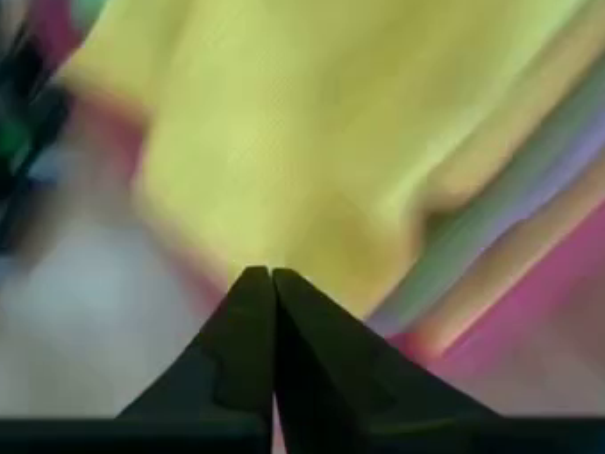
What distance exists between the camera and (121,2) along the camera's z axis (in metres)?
0.20

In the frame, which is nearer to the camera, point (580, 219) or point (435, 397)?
point (435, 397)

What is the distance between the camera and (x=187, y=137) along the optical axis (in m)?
0.17

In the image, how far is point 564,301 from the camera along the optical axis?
0.584ft

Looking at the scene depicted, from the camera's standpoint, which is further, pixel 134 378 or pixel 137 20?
pixel 134 378

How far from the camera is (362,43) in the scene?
0.14 metres

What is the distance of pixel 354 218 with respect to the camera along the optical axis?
14.9 centimetres

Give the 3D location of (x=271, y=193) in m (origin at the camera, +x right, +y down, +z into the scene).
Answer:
(-0.009, -0.009, 0.160)

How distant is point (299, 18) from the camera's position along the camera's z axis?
0.15 meters

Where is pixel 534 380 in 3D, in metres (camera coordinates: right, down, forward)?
(0.067, 0.045, 0.182)

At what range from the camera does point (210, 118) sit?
168mm

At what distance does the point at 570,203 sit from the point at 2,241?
367mm

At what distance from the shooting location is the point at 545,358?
18.1cm

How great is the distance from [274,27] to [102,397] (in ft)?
0.82

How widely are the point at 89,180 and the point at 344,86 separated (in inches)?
9.70

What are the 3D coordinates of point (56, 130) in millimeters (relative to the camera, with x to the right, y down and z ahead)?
(-166, -65, 368)

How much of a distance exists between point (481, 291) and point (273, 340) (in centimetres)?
11.1

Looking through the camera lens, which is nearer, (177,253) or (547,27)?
(547,27)

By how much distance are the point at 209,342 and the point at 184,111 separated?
11.5 cm

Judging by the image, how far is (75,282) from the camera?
1.148ft

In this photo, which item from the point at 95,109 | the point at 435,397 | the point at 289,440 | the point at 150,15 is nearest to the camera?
the point at 435,397

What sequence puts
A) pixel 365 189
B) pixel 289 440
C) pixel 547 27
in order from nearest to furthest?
pixel 289 440
pixel 547 27
pixel 365 189

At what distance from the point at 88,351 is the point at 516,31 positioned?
29.7 centimetres
